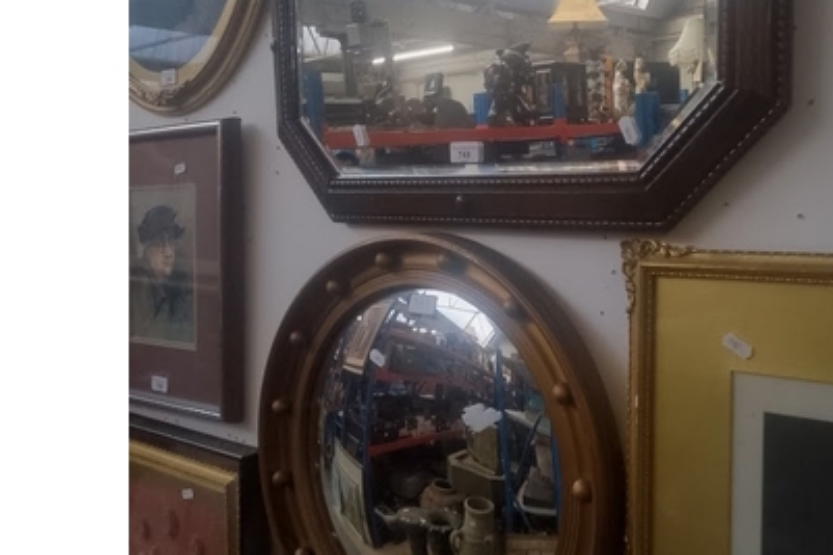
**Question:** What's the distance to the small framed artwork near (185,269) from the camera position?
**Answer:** 1.48 meters

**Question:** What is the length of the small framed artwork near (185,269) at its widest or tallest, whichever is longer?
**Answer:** 0.32 meters

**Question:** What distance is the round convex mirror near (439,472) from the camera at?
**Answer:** 1.24 meters

